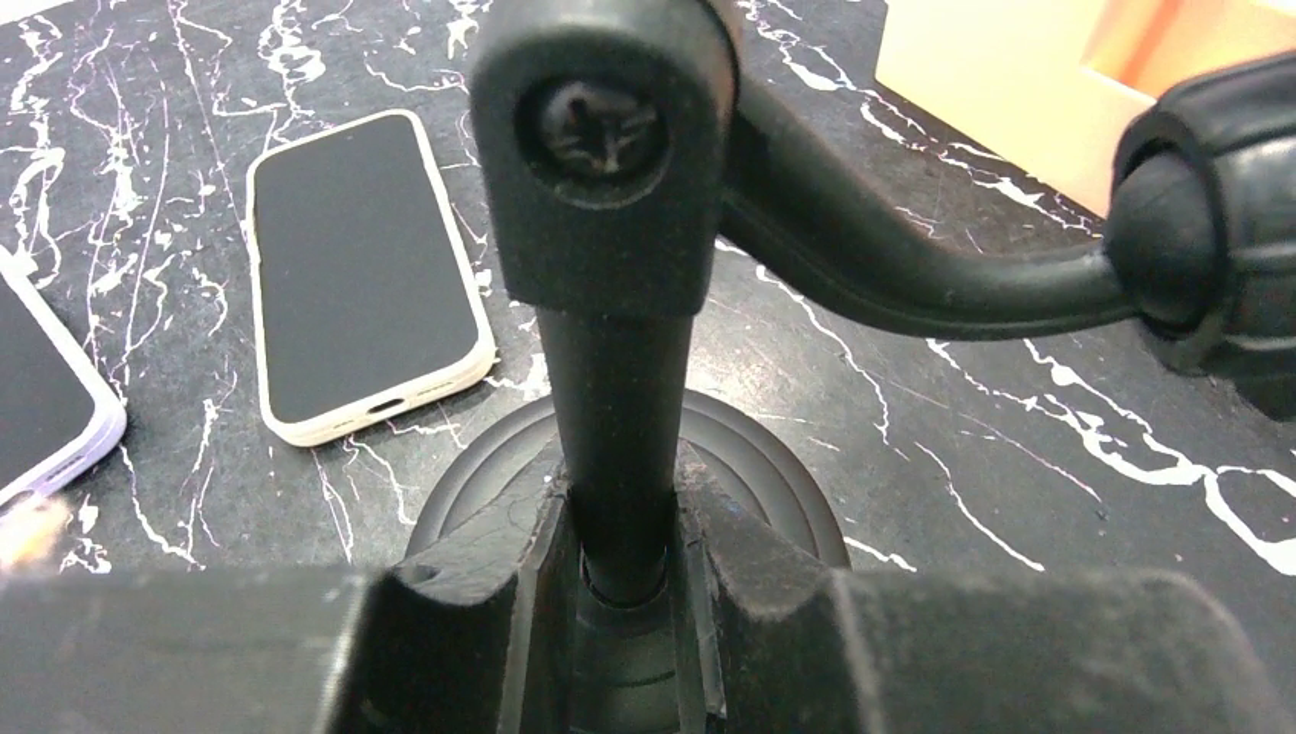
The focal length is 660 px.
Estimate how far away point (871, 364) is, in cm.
20.6
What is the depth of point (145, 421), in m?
0.22
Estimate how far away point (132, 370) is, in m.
0.24
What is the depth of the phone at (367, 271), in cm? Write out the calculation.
Real size ≈ 7.8 cm
Edge pixels: (254, 309), (462, 240)
Apparent size = √((462 − 254)² + (309 − 240)²) = 219 px
Distance = focal length × real size ÷ apparent size = 660 × 7.8 ÷ 219 = 23.5 cm
